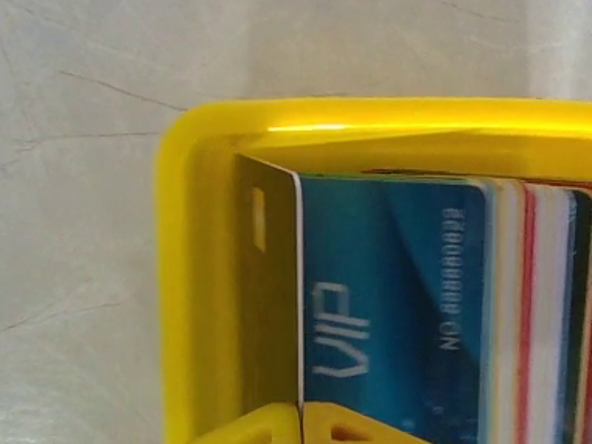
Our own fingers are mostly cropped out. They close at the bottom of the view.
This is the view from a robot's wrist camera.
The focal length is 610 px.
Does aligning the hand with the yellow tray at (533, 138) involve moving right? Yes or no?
yes
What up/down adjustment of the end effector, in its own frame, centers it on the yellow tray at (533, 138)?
2.6 cm up
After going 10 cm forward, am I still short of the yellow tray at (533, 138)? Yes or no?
no
